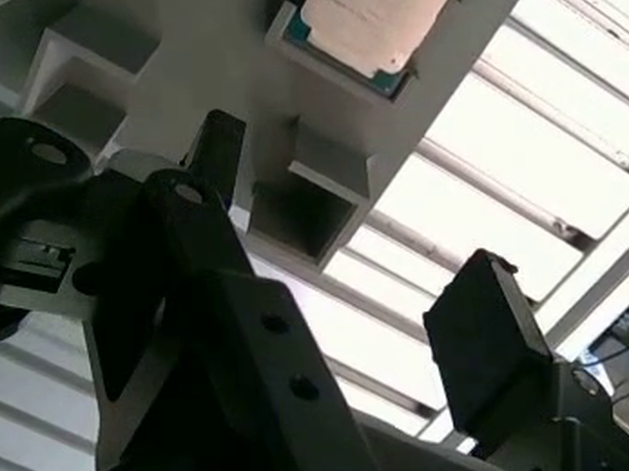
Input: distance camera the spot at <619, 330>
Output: 1.270m
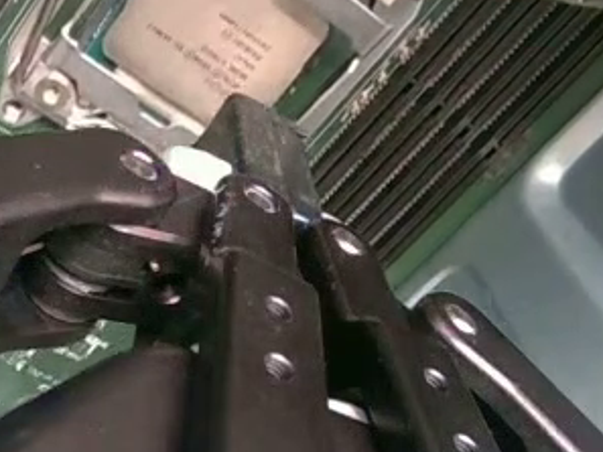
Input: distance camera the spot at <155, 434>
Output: 0.074m
